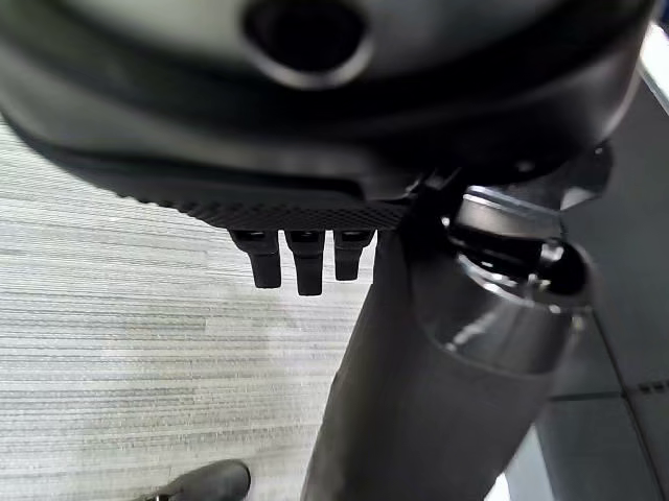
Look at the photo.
Measured in 3D, the distance from the spot at pixel (x=206, y=458) to the spot at pixel (x=549, y=203) is 630 millimetres.
The camera sees the spot at pixel (x=383, y=277) at a depth of 73 millimetres.
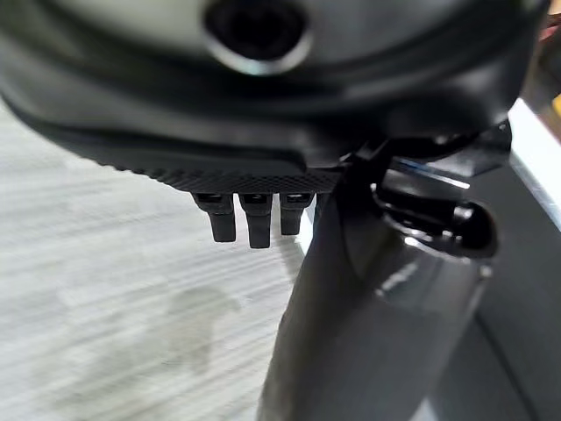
Measured in 3D, the distance from the spot at pixel (x=327, y=235) to the spot at pixel (x=124, y=353) is 647 millimetres.
The camera sees the spot at pixel (x=157, y=382) at a depth of 539 millimetres.
